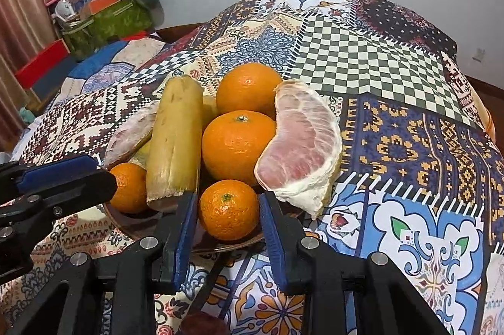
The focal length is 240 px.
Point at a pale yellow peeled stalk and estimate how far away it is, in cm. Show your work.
Pixel: (176, 133)
Endpoints: (148, 142), (201, 145)
Span in the image = sqrt((201 - 148)**2 + (145 - 142)**2) = 53 px
True span ~ 3.8 cm
Distance from the camera = focal length * true span / span in the image = 240 * 3.8 / 53 = 17.2 cm
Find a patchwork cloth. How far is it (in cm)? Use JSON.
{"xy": [423, 156], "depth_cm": 15.3}
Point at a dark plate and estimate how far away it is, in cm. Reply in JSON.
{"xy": [130, 225], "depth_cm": 14.8}
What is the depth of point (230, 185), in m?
0.123
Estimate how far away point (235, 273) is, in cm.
13.2
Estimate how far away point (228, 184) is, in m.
0.124
